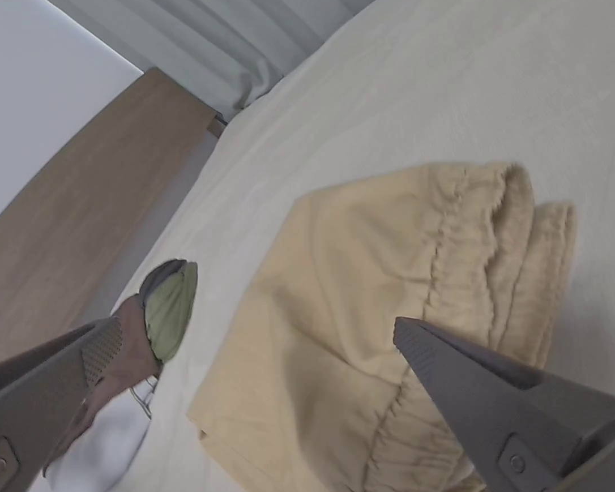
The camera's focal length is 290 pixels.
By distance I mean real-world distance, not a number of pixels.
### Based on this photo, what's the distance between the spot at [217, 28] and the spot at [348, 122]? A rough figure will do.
Roughly 91 centimetres.

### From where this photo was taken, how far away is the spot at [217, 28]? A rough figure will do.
Roughly 89 centimetres.

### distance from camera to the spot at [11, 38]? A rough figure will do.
Roughly 64 centimetres.

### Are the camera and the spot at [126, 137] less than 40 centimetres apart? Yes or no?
No.

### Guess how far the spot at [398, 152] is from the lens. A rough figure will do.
Roughly 29 centimetres.

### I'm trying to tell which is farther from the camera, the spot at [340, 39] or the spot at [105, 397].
The spot at [340, 39].

